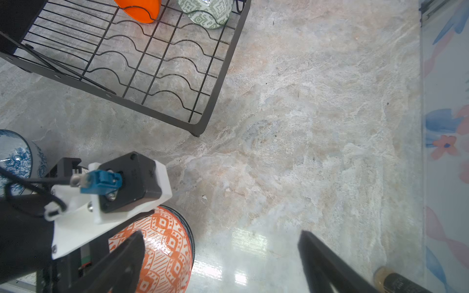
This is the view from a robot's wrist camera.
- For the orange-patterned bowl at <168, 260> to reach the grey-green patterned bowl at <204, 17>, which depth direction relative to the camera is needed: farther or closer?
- Farther.
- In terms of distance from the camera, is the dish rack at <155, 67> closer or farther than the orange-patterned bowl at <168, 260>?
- Farther.
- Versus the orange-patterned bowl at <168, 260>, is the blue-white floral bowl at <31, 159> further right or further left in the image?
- Left.
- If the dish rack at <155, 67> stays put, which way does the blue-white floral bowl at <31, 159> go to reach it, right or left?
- Right.
